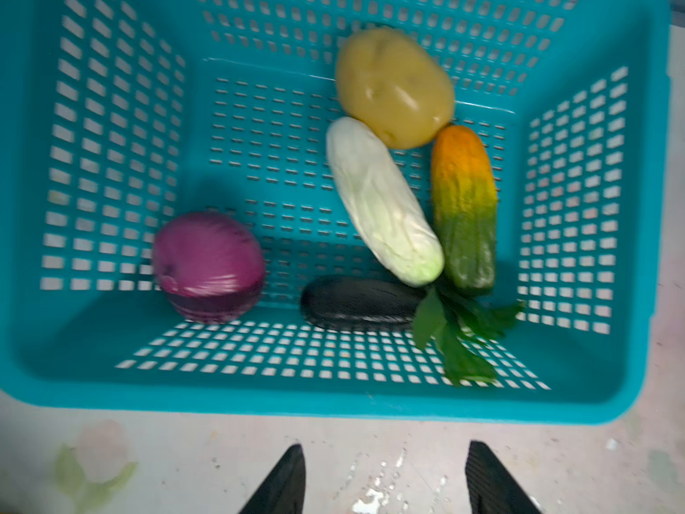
- Tell me how the hand must move, in its own frame, to be at the yellow potato at x=395, y=87.
- 0.9cm right, 10.7cm up and 18.0cm forward.
- What's the z-distance of the teal basket at x=293, y=408 from the camera?
- 15.5cm.
- For alignment with the teal basket at x=293, y=408, would you move the gripper left or right?
- Left.
